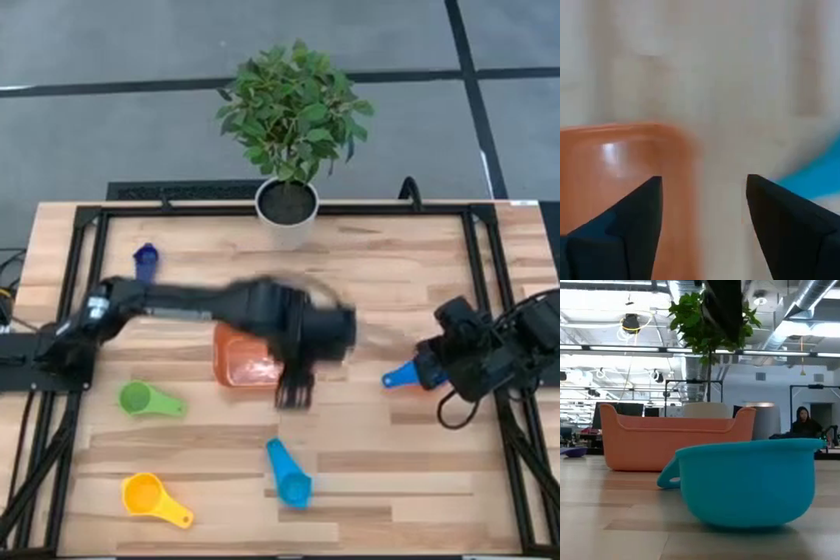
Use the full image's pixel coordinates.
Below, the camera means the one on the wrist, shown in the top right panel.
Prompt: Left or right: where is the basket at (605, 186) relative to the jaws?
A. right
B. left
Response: B

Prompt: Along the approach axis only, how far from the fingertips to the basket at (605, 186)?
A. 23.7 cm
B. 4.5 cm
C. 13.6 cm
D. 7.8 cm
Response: C

